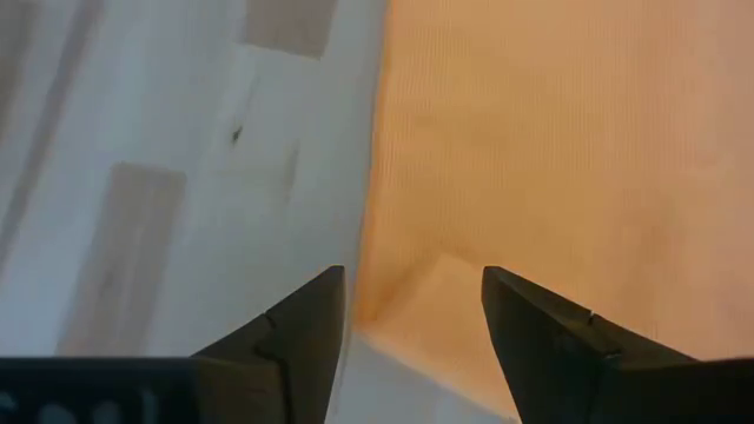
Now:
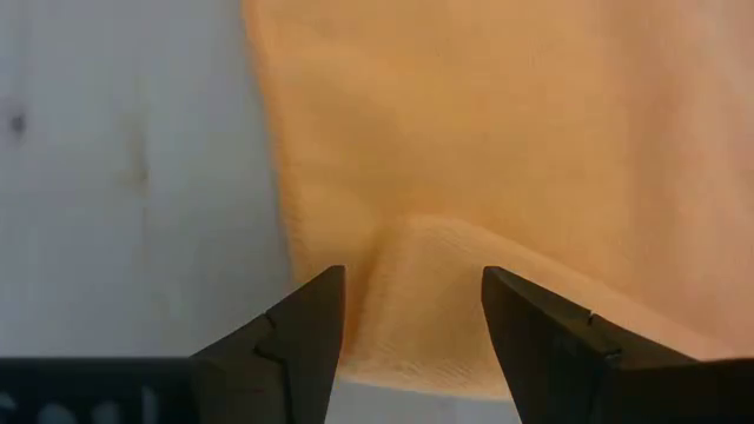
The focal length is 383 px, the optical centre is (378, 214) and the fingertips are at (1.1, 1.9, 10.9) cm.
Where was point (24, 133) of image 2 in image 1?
[236, 141]
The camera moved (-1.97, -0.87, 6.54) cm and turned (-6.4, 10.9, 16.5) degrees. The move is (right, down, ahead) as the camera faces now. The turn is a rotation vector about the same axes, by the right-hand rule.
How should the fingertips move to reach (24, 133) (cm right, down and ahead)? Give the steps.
Same point in image 1: (236, 141)
Lens distortion: small
With the camera's turn undone = (236, 141) rotated by (6.4, -10.9, -16.5) degrees = (118, 147)
Disparity in x = 118 − 24 = 94 px
Pixels from centre = 118 − 378 = -260 px
Depth = (focal length × move right − pixels from centre × move ahead) ÷ disparity = (383 × (-1.97) − (-260) × 6.54) ÷ 94 = (-754.51 − (-1700.4)) ÷ 94 = 945.89 ÷ 94 = 10.1 cm
Right of the camera ≈ -9.5 cm
Down from the camera ≈ -2.1 cm
From the fingertips = (right, down, depth) − fingertips = (-9.5, -2.1, 10.1) − (1.1, 1.9, 10.9) = (-10.6, -4.0, -0.8) cm
Between the fingers? no
